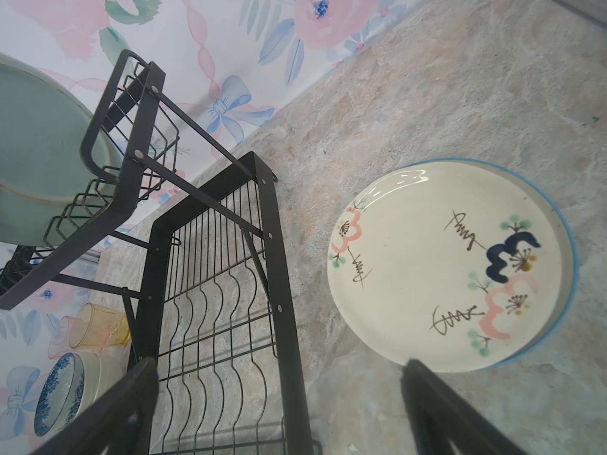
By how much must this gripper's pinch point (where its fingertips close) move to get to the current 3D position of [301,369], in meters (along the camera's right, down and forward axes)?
(0.007, 0.098, 0.191)

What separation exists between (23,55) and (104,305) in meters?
0.536

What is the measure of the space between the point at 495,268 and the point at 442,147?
15.4 centimetres

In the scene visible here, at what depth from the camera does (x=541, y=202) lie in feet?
0.797

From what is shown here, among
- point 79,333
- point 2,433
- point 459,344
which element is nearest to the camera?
point 459,344

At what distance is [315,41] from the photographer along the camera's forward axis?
0.481m

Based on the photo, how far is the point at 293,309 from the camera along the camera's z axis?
1.040 feet

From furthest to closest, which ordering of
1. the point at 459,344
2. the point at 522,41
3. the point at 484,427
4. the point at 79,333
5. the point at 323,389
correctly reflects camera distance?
the point at 79,333 > the point at 522,41 > the point at 323,389 > the point at 459,344 > the point at 484,427

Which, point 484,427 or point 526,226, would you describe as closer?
point 484,427

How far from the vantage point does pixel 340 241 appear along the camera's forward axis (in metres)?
0.325

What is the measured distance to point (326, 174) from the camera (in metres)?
0.411

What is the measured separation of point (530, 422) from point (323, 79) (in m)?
0.526

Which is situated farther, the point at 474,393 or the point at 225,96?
the point at 225,96

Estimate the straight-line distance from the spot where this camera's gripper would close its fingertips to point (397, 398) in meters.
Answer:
0.222

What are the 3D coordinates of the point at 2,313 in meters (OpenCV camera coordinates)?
(-0.776, 0.209, 0.583)

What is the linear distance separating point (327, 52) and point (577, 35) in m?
0.340

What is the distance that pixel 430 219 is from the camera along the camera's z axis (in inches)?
11.66

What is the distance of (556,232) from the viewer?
23.0 cm

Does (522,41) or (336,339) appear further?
(522,41)

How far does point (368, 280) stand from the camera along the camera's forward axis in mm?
301

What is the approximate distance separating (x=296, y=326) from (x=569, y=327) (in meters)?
0.254

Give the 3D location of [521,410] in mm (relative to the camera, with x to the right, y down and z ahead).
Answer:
(171, 136, 219)

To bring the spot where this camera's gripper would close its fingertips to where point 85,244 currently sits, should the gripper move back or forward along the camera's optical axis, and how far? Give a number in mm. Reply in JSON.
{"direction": "forward", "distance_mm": 104}

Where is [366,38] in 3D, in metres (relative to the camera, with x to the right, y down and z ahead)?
(0.115, -0.332, 0.492)

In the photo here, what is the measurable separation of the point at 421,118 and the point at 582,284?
23.4 cm

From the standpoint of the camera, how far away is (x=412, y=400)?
0.091 metres

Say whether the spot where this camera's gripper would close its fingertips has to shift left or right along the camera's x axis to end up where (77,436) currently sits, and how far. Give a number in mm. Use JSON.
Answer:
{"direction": "left", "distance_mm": 44}
